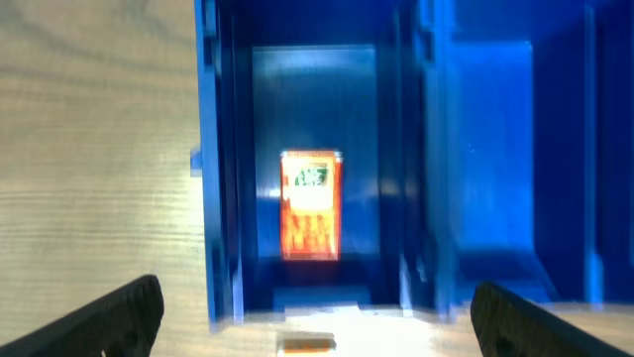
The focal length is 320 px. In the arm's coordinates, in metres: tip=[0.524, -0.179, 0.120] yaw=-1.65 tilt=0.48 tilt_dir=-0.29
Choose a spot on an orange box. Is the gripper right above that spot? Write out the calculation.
Orange box: pixel (309, 204)
Where the gripper would land: (304, 247)
Offset right in the picture ≈ 0.002 m
Offset up in the picture ≈ 0.023 m
Picture right, in the arm's axes = (cos(yaw), sin(yaw)) = (cos(-1.65), sin(-1.65)) = (-0.079, -0.997)
Picture up, in the arm's axes = (-sin(yaw), cos(yaw)) = (0.997, -0.079)
Move = offset right × picture right + offset up × picture up = 0.002 × (-0.079, -0.997) + 0.023 × (0.997, -0.079) = (0.023, -0.004) m
Target = tip + move = (0.524, -0.179) + (0.023, -0.004) = (0.547, -0.183) m
Distance to move = √(0.023² + (-0.004)²) = 0.023 m
Lined up (within 0.02 m)? 0.023 ≥ 0.02, so no
